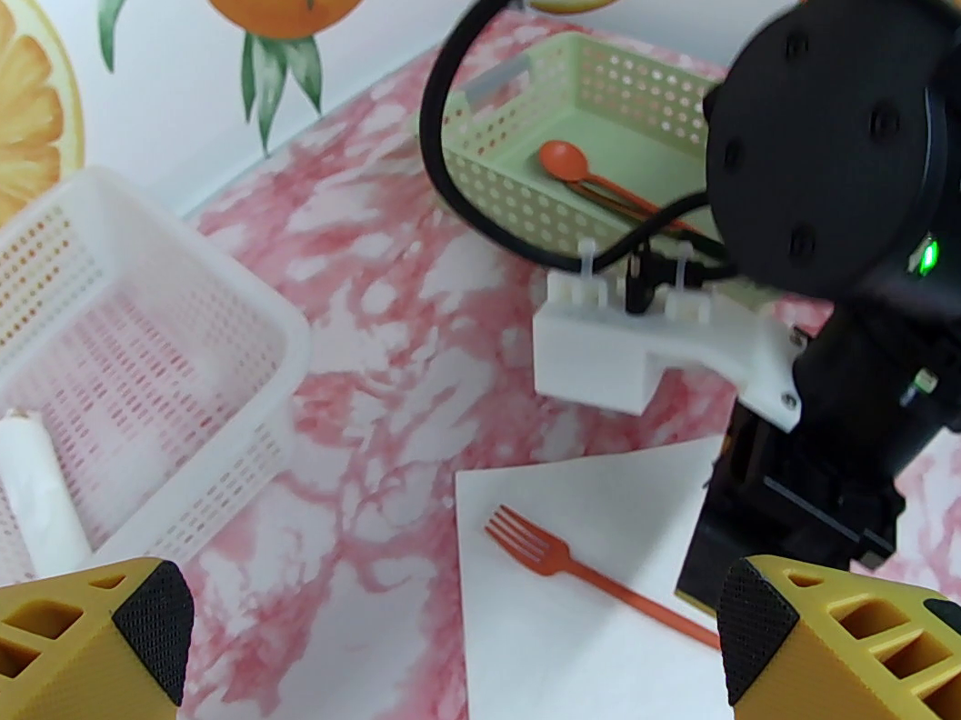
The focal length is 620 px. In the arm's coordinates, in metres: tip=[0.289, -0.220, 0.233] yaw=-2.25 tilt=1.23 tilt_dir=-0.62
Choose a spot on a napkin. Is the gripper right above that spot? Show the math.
Napkin: pixel (577, 677)
Going straight down, the gripper lands at: (499, 700)
Gap right in the image ≈ 0.039 m
Gap up in the image ≈ 0.009 m
Image right, in the arm's axes = (cos(yaw), sin(yaw)) = (cos(-2.25), sin(-2.25)) = (-0.628, -0.778)
Image up, in the arm's axes = (-sin(yaw), cos(yaw)) = (0.778, -0.628)
Move = gap right × image right + gap up × image up = 0.039 × (-0.628, -0.778) + 0.009 × (0.778, -0.628) = (-0.017, -0.036) m
Target = tip + move = (0.289, -0.220) + (-0.017, -0.036) = (0.272, -0.256) m
Distance to move = √((-0.017)² + (-0.036)²) = 0.040 m
Lined up (within 0.02 m)? 0.040 ≥ 0.02, so no
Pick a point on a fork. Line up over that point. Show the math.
Fork: pixel (541, 552)
Going straight down, the gripper lands at: (499, 700)
Gap right in the image ≈ 0.027 m
Gap up in the image ≈ 0.081 m
Image right, in the arm's axes = (cos(yaw), sin(yaw)) = (cos(-2.25), sin(-2.25)) = (-0.628, -0.778)
Image up, in the arm's axes = (-sin(yaw), cos(yaw)) = (0.778, -0.628)
Move = gap right × image right + gap up × image up = 0.027 × (-0.628, -0.778) + 0.081 × (0.778, -0.628) = (0.046, -0.072) m
Target = tip + move = (0.289, -0.220) + (0.046, -0.072) = (0.335, -0.292) m
Distance to move = √(0.046² + (-0.072)²) = 0.085 m
Lined up already (within 0.02 m)? 0.085 ≥ 0.02, so no
